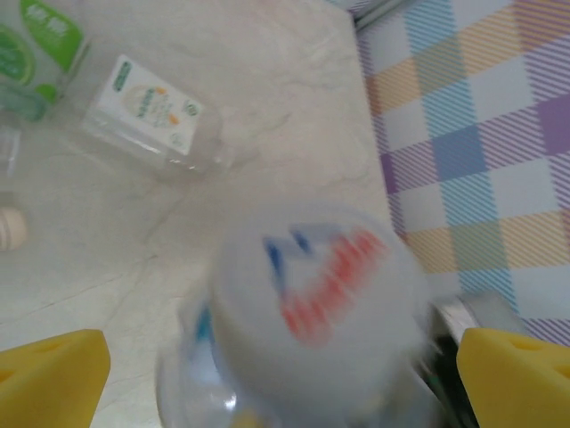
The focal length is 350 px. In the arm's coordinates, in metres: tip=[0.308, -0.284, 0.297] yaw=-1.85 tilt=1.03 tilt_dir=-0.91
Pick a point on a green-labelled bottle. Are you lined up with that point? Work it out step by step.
Green-labelled bottle: pixel (40, 45)
Going straight down, the gripper lands at: (43, 335)
Error right in the image ≈ -0.050 m
Error up in the image ≈ 0.208 m
Image right, in the arm's axes = (cos(yaw), sin(yaw)) = (cos(-1.85), sin(-1.85)) = (-0.276, -0.961)
Image up, in the arm's axes = (-sin(yaw), cos(yaw)) = (0.961, -0.276)
Move = error right * image right + error up * image up = -0.050 * (-0.276, -0.961) + 0.208 * (0.961, -0.276) = (0.214, -0.009) m
Goal = tip + move = (0.308, -0.284) + (0.214, -0.009) = (0.522, -0.293) m
Length of the move = sqrt(0.214^2 + (-0.009)^2) = 0.214 m
Lined up (within 0.02 m)? 0.214 >= 0.02, so no
